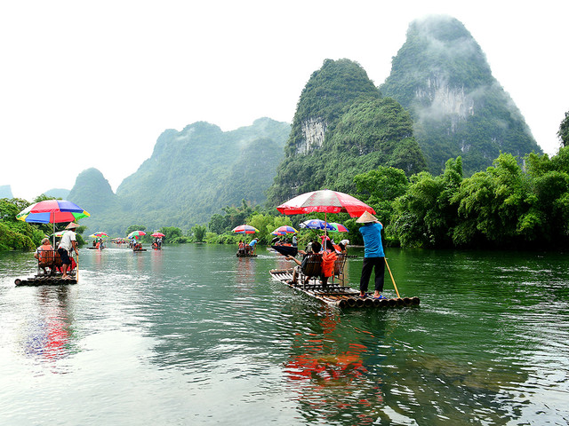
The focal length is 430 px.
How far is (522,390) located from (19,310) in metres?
10.5

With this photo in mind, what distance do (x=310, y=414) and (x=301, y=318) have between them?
4.96 m

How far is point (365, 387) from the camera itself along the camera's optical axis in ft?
16.7

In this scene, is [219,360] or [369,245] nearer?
[219,360]

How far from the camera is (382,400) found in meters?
4.71

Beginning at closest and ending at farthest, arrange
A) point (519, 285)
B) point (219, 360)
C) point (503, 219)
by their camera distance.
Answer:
point (219, 360), point (519, 285), point (503, 219)

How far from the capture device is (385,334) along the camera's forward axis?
776 centimetres

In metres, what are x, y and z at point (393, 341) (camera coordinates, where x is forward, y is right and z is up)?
(7.25, 1.82, -2.14)

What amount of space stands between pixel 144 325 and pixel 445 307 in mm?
7013

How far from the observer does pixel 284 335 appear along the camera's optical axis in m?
7.82

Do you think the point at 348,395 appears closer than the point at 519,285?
Yes

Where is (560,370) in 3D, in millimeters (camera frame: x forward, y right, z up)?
(5762, 3659, -2092)

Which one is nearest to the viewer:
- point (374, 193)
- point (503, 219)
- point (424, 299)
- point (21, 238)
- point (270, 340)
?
point (270, 340)

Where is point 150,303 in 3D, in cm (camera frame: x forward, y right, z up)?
(1166, -359, -245)

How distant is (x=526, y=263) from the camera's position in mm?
23359

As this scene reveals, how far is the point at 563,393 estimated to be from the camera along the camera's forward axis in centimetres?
495

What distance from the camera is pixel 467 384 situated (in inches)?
205

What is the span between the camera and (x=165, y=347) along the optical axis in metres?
7.07

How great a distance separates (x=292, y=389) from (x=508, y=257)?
27.1 metres

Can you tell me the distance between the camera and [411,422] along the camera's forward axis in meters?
4.19

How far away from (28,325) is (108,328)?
1691 millimetres

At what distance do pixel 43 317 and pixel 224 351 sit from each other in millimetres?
5084

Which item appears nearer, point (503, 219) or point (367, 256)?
point (367, 256)
